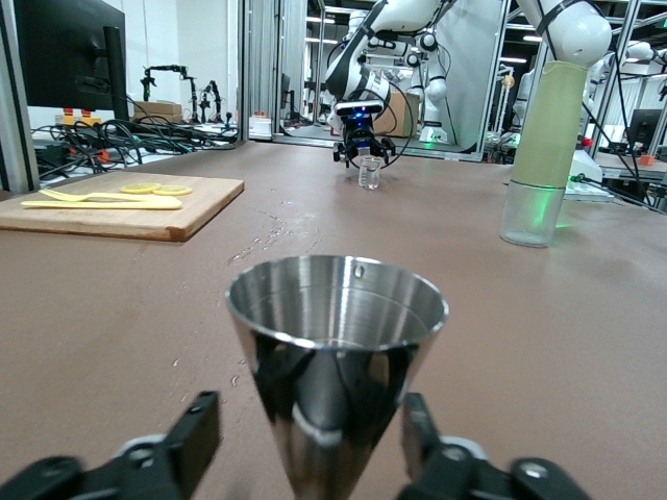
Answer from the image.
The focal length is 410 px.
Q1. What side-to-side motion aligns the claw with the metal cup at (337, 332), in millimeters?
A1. right by 10

